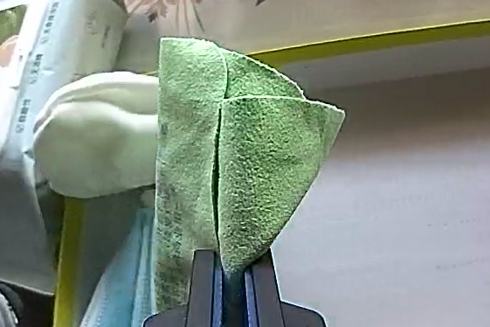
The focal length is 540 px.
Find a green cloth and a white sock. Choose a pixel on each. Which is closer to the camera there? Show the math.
Green cloth: at (235, 144), depth ≈ 11.8 cm
White sock: at (95, 135), depth ≈ 20.0 cm
Comparison: 11.8 < 20.0
Answer: green cloth
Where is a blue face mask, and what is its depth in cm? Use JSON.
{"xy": [113, 302], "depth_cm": 21.6}
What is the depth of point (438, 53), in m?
0.221
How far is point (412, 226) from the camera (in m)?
0.212
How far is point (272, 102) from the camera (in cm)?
11.7
